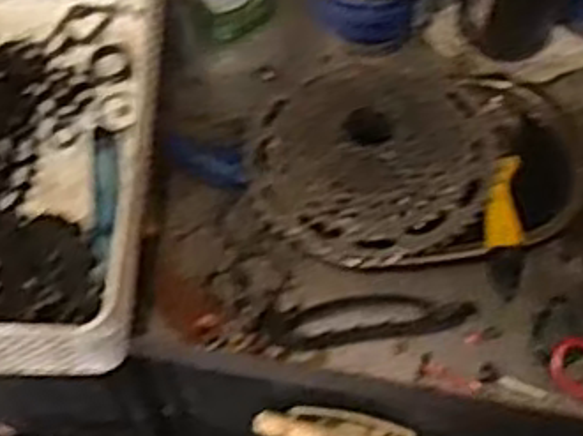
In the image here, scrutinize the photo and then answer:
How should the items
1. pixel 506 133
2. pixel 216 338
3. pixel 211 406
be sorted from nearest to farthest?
1. pixel 216 338
2. pixel 506 133
3. pixel 211 406

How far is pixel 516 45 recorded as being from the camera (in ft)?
2.677

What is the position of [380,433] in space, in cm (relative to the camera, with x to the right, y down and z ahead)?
(6.6, 15.9, 76.4)

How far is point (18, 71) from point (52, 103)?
0.117 ft

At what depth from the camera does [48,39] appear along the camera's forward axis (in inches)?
31.58

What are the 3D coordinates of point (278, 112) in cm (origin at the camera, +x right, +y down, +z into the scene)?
(-1.0, -7.7, 77.5)

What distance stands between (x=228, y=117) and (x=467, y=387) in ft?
0.933

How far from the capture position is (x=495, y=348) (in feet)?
2.241

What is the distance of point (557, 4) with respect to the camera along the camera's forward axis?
784mm

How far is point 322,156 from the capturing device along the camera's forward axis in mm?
733

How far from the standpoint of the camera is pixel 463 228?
0.707 meters

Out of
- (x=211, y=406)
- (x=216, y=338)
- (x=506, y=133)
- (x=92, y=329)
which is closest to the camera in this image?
(x=92, y=329)

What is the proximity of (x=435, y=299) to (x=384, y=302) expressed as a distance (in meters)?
0.035

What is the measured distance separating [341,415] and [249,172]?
0.630 feet

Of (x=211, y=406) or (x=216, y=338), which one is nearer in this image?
(x=216, y=338)

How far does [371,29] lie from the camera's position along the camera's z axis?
0.805 m

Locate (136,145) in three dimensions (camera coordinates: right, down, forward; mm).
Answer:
(-99, -46, 674)

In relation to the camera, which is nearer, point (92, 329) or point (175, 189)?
point (92, 329)

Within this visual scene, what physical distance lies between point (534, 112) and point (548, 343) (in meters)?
0.184

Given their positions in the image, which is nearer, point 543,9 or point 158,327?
point 158,327

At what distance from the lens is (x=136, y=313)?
68.3 centimetres

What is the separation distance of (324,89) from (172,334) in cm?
21.6

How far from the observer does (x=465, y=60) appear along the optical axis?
0.820 meters
